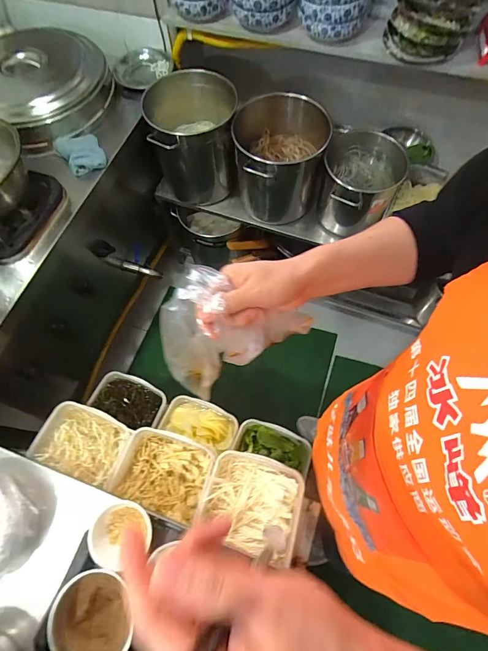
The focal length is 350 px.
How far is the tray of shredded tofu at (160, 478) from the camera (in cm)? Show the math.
Endpoints: (120, 459), (202, 494)
Actual size ≈ 19.6 cm
Apparent size = √((202 - 120)² + (494 - 459)²) = 89 px
Distance from the camera = focal length × actual size / apparent size = 350 × 19.6 / 89 = 77.1 cm
